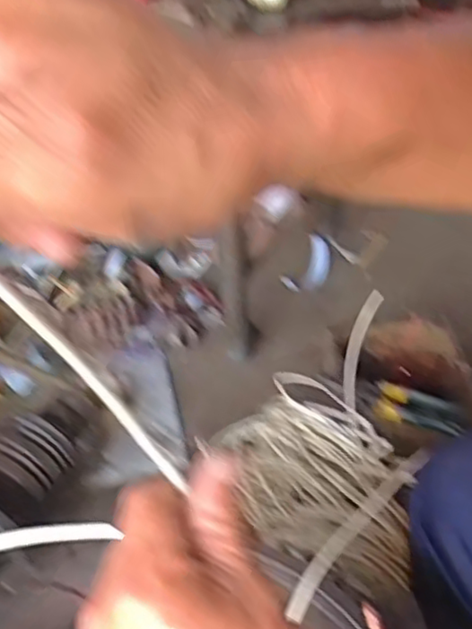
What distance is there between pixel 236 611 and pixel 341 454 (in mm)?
612

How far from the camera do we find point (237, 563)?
24.6cm

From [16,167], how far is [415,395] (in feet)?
2.513

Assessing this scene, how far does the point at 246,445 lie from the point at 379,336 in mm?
270

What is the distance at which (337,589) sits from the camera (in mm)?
467

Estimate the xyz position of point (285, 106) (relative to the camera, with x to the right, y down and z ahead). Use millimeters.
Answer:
(13, -54, 161)

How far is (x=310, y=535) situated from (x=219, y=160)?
745 mm

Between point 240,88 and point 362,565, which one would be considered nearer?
point 240,88

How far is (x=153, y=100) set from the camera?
139 mm

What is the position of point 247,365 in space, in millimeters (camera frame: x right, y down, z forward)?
(23, 98, 1242)

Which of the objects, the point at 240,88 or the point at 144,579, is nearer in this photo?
the point at 240,88

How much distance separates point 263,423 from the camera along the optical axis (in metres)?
0.910

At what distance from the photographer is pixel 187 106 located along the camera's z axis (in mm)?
143

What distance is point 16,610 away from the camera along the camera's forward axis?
0.489m

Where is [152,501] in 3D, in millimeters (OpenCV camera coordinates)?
(-32, 72, 256)

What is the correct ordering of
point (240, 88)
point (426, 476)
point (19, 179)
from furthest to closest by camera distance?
point (426, 476)
point (240, 88)
point (19, 179)

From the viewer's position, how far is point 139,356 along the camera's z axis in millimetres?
1256

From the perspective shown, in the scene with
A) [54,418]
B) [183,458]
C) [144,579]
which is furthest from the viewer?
[183,458]

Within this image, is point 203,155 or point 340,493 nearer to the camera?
point 203,155

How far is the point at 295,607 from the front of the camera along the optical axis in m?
0.474

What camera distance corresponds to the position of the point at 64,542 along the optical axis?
50.8cm

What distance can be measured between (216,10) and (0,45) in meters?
0.805

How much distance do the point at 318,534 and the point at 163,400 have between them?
477 millimetres
